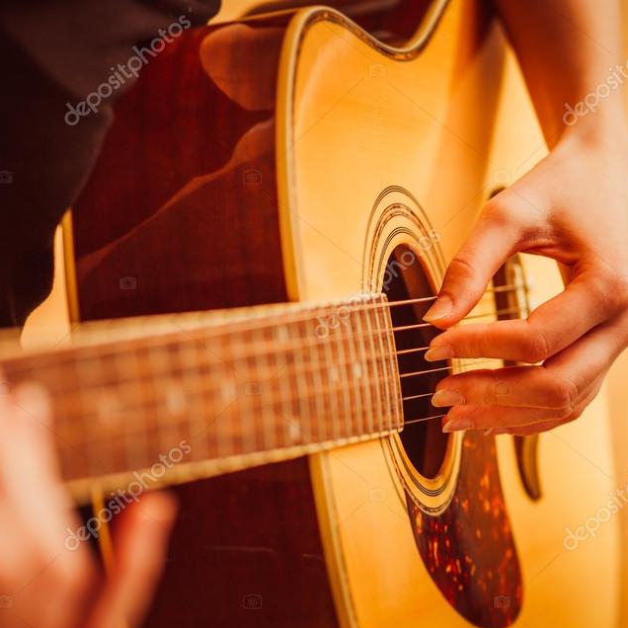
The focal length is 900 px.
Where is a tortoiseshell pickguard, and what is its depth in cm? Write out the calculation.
Location: (473, 542)
Edges: (465, 435), (483, 627)
Span in the image = √((483 − 465)² + (627 − 435)²) = 193 px
Physical span ≈ 9.5 cm
Depth = focal length × physical span ÷ span in the image = 900 × 9.5 ÷ 193 = 44.3 cm
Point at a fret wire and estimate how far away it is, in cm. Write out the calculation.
Location: (378, 369)
Edges: (371, 311), (388, 428)
Span in the image = √((388 − 371)² + (428 − 311)²) = 118 px
Physical span ≈ 4.8 cm
Depth = focal length × physical span ÷ span in the image = 900 × 4.8 ÷ 118 = 36.6 cm
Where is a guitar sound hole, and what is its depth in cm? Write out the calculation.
Location: (413, 341)
Edges: (402, 245), (429, 478)
Span in the image = √((429 − 402)² + (478 − 245)²) = 235 px
Physical span ≈ 10.6 cm
Depth = focal length × physical span ÷ span in the image = 900 × 10.6 ÷ 235 = 40.6 cm
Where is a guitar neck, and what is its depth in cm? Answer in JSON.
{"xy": [146, 396], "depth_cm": 28.4}
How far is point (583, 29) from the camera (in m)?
0.477
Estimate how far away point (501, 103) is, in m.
0.510
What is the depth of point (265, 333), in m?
0.316
